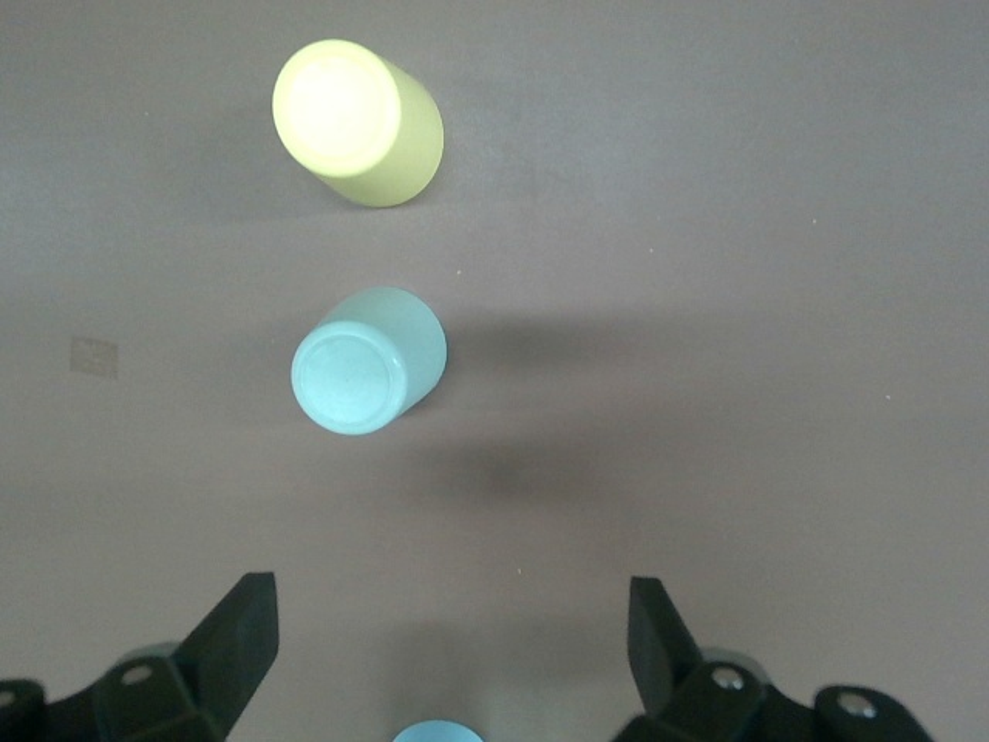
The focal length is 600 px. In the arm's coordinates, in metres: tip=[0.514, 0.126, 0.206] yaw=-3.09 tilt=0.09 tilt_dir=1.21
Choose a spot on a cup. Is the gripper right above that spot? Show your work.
Cup: at (373, 359)
Spot straight below the gripper: (489, 401)
Error right in the picture: about -0.050 m
Error up in the picture: about 0.043 m
Picture right, in the arm's axes = (cos(yaw), sin(yaw)) = (cos(-3.09), sin(-3.09)) = (-0.999, -0.052)
Picture up, in the arm's axes = (-sin(yaw), cos(yaw)) = (0.052, -0.999)
Move = error right * picture right + error up * picture up = -0.050 * (-0.999, -0.052) + 0.043 * (0.052, -0.999) = (0.052, -0.040) m
Target = tip + move = (0.514, 0.126) + (0.052, -0.040) = (0.566, 0.086) m
Distance to move = sqrt(0.052^2 + (-0.040)^2) = 0.066 m
Lined up (within 0.02 m)? 0.066 >= 0.02, so no
